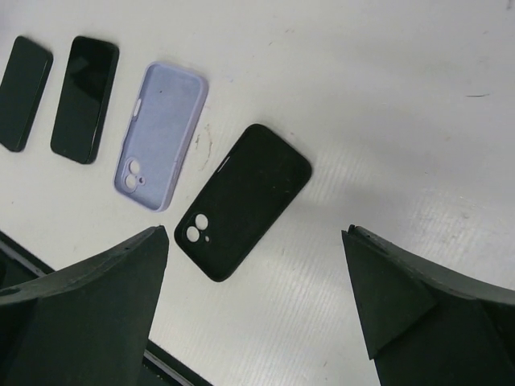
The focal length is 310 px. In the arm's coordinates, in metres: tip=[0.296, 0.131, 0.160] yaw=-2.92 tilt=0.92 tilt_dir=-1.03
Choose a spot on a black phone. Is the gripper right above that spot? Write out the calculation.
Black phone: pixel (29, 64)
Spot straight below the gripper: (318, 211)
Error right in the picture ≈ -0.379 m
Error up in the picture ≈ 0.183 m
Picture right, in the arm's axes = (cos(yaw), sin(yaw)) = (cos(-2.92), sin(-2.92)) = (-0.976, -0.220)
Picture up, in the arm's axes = (-sin(yaw), cos(yaw)) = (0.220, -0.976)
Move = error right · picture right + error up · picture up = -0.379 · (-0.976, -0.220) + 0.183 · (0.220, -0.976) = (0.410, -0.095) m
Goal = tip + move = (0.296, 0.131) + (0.410, -0.095) = (0.706, 0.036) m
Distance to move = √(0.410² + (-0.095)²) = 0.421 m
Lined up (within 0.02 m)? 0.421 ≥ 0.02, so no
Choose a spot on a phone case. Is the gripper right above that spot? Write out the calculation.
Phone case: pixel (172, 96)
Spot straight below the gripper: (318, 211)
Error right in the picture ≈ -0.153 m
Error up in the picture ≈ 0.117 m
Picture right, in the arm's axes = (cos(yaw), sin(yaw)) = (cos(-2.92), sin(-2.92)) = (-0.976, -0.220)
Picture up, in the arm's axes = (-sin(yaw), cos(yaw)) = (0.220, -0.976)
Move = error right · picture right + error up · picture up = -0.153 · (-0.976, -0.220) + 0.117 · (0.220, -0.976) = (0.175, -0.081) m
Goal = tip + move = (0.296, 0.131) + (0.175, -0.081) = (0.471, 0.050) m
Distance to move = √(0.175² + (-0.081)²) = 0.193 m
Lined up (within 0.02 m)? 0.193 ≥ 0.02, so no
